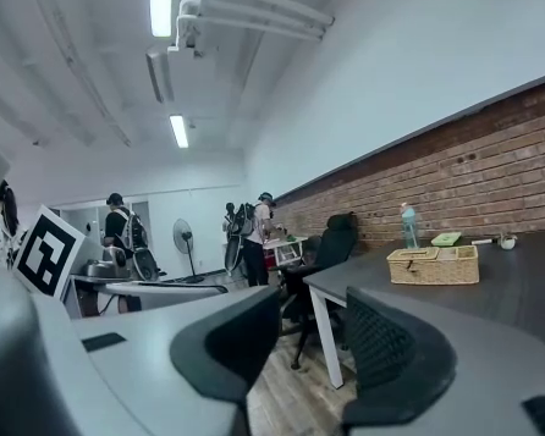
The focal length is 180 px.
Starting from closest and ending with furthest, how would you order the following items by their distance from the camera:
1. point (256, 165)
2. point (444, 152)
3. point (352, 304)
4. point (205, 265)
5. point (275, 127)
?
point (352, 304)
point (444, 152)
point (275, 127)
point (256, 165)
point (205, 265)

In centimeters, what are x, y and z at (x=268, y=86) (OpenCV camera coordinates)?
(-15.4, -205.5, 251.4)

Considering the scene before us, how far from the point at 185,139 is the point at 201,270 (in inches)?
116.07

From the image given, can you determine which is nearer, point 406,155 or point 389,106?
point 389,106

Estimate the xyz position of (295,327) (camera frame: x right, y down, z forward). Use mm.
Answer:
(167, 998, 1556)

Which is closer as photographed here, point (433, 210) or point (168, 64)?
point (433, 210)

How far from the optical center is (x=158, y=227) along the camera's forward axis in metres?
4.30

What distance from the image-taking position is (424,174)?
0.88m

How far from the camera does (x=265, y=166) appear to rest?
10.984 ft

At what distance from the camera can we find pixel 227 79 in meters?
2.43

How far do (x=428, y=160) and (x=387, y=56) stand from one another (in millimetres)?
754

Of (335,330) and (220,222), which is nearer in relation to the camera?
(335,330)

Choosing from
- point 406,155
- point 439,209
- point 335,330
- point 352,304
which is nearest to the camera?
point 352,304

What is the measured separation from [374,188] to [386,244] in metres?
0.48

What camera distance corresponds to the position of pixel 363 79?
1015 mm

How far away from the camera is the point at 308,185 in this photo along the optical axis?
7.441 ft

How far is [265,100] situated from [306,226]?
7.571 feet

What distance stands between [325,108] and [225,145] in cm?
370.0

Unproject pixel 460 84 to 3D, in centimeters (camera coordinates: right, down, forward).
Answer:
(87.3, -64.6, 45.5)

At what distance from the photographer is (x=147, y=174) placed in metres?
4.28

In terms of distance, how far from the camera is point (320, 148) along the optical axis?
5.534 feet

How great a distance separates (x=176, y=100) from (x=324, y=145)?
2080 millimetres

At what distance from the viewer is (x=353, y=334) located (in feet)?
0.28
